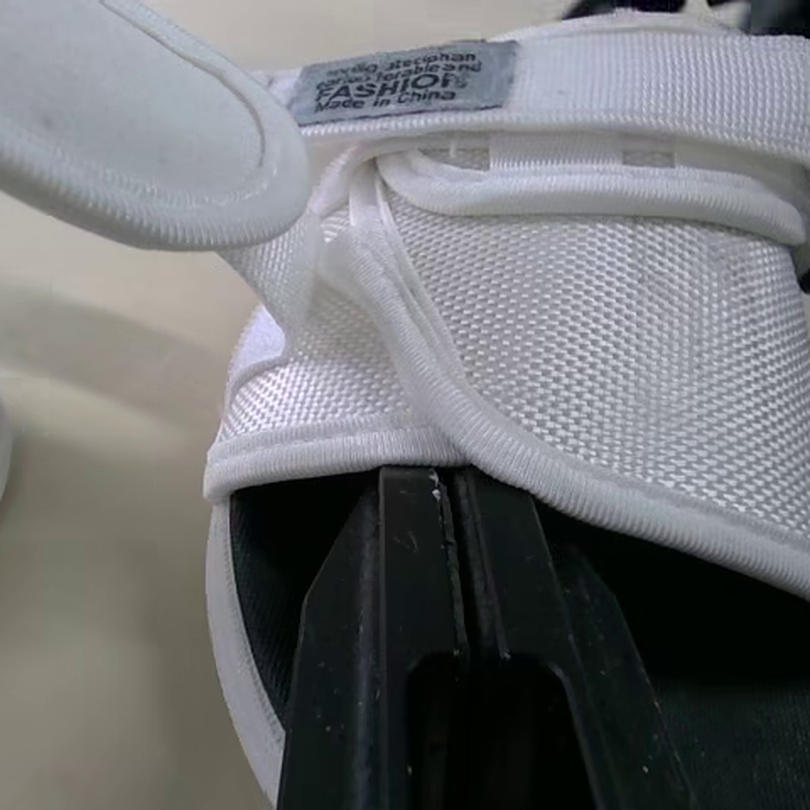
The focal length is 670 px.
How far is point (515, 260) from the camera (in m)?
0.094
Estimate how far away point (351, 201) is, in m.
0.103
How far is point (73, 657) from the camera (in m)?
0.109
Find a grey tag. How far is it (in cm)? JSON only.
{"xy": [461, 75], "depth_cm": 10.5}
